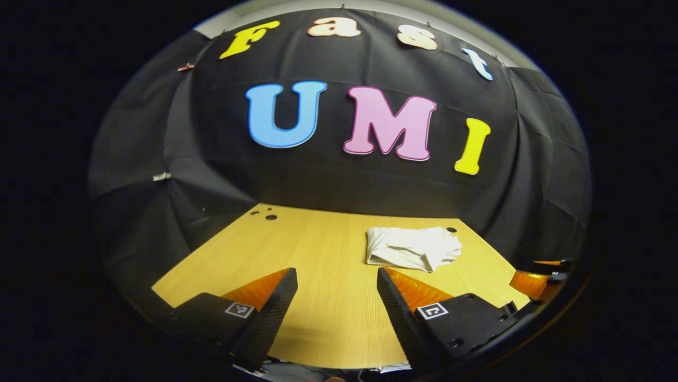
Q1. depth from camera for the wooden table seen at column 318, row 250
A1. That's 52.5 cm.

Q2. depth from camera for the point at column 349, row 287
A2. That's 38.1 cm.

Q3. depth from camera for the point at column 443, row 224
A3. That's 71.5 cm.

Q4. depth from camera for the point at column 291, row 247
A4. That's 52.4 cm.

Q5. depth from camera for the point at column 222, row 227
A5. That's 73.1 cm.

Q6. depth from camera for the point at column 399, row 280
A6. That's 11.2 cm.

